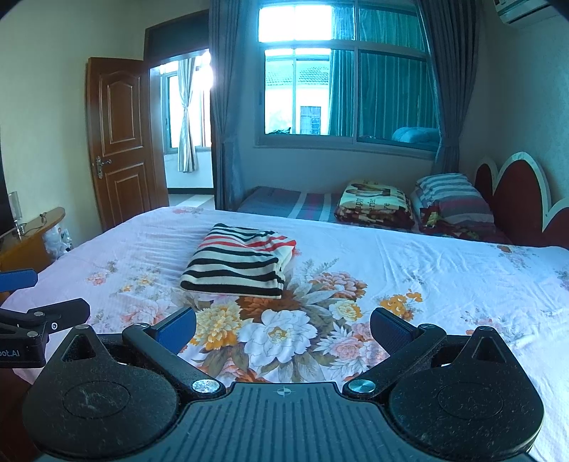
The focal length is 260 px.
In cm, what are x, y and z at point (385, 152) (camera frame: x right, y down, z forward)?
(85.9, -80.6, 206.5)

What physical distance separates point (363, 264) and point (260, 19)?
2479 mm

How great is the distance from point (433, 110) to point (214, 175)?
2.180 meters

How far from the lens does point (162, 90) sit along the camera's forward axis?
3370mm

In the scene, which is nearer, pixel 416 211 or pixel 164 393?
pixel 164 393

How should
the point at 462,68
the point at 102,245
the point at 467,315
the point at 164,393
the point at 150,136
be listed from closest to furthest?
the point at 164,393 < the point at 467,315 < the point at 102,245 < the point at 462,68 < the point at 150,136

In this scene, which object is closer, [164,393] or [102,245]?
[164,393]

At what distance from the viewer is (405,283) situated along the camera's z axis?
0.561 m

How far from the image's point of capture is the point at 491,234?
139.8 centimetres

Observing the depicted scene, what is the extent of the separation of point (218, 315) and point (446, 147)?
227.8 centimetres

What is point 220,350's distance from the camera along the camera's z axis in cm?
38.9

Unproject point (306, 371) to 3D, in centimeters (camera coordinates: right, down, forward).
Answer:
(3.1, 18.4, 35.6)

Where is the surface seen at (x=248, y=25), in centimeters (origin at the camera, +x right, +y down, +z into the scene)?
(-32.9, -195.8, 172.2)

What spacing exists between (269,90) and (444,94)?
1568mm

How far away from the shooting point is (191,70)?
3.134 meters

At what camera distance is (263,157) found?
7.377ft

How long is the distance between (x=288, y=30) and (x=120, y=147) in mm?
1888

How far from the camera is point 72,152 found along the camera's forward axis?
1.556 m

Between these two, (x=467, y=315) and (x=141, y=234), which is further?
(x=141, y=234)

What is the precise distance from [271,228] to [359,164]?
63.11 inches

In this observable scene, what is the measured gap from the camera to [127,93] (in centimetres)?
186.7

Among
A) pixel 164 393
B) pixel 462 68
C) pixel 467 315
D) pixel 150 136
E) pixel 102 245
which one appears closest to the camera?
pixel 164 393

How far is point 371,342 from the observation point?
1.328ft
